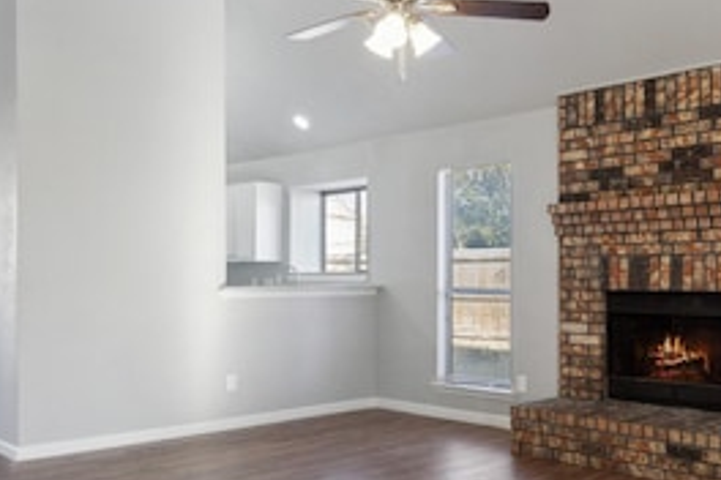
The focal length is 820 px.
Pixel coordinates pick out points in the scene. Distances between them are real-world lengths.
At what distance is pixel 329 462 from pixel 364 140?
3.31 metres

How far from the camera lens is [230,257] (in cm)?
885

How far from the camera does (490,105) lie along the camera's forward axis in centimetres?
613

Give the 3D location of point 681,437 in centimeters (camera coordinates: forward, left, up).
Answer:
(430, -177, -109)

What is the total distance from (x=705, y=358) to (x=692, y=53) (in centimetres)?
190

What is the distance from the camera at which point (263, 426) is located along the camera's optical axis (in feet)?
20.7

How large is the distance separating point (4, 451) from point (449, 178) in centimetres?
374

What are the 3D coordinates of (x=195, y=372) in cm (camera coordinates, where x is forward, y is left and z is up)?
(605, 115, -95)

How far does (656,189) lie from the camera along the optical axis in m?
5.08

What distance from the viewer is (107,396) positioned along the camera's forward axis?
5634mm

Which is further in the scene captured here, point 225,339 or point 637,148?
point 225,339

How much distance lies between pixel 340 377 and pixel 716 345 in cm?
319

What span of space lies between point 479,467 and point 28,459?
2740 mm

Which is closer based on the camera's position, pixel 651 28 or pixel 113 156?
pixel 651 28

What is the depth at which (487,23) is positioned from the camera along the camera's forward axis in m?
5.30

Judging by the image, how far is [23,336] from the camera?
5319 mm

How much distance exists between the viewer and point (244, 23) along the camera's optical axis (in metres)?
6.81

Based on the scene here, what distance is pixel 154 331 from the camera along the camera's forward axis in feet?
19.2

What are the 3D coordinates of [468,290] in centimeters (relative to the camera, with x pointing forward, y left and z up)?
(658, -90, -41)

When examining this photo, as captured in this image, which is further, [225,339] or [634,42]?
[225,339]

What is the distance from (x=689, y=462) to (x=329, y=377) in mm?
3301
